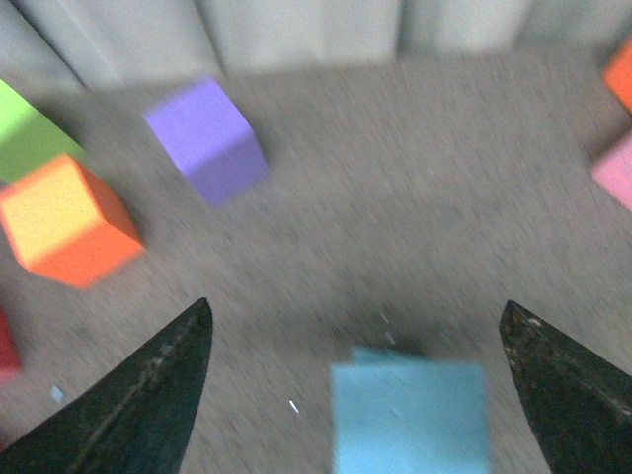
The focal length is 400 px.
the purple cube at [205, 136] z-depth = 272 mm
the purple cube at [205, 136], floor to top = 64 mm
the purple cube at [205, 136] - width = 57 mm
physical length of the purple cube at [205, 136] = 86 mm
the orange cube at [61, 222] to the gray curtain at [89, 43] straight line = 183 mm
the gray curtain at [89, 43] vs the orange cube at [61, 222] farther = the gray curtain
